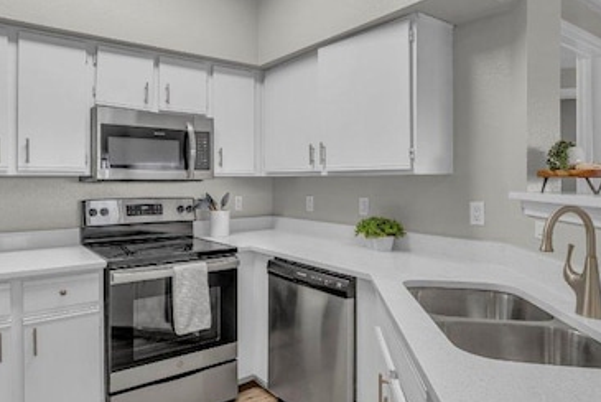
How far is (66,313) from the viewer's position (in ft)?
6.34

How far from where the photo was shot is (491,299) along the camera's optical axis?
1870 millimetres

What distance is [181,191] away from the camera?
9.72 ft

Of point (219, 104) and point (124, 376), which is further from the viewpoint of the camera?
point (219, 104)

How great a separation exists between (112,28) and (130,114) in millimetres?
510

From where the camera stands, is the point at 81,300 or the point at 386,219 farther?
the point at 386,219

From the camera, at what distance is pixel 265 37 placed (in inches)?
116

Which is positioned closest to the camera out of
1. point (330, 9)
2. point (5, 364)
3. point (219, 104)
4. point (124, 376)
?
point (5, 364)

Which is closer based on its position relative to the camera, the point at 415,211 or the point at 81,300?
the point at 81,300

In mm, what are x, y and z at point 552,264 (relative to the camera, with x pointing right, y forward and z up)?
(1016, 1930, -252)

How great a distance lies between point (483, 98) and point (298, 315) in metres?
1.48

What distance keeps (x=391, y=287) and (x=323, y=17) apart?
1649mm

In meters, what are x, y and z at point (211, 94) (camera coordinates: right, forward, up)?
(-0.65, 2.84, 0.77)

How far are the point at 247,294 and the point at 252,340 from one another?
296mm

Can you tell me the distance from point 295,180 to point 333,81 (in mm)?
1023

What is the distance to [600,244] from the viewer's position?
169 cm

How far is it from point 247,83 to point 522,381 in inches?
101

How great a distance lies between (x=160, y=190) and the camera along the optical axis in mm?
2851

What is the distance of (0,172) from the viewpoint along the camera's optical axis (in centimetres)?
196

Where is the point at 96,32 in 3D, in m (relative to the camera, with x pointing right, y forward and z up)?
(-1.19, 2.18, 0.98)

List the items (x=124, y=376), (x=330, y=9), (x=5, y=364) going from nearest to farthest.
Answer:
(x=5, y=364) < (x=124, y=376) < (x=330, y=9)

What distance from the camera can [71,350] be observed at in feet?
6.42

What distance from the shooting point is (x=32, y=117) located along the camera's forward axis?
206cm
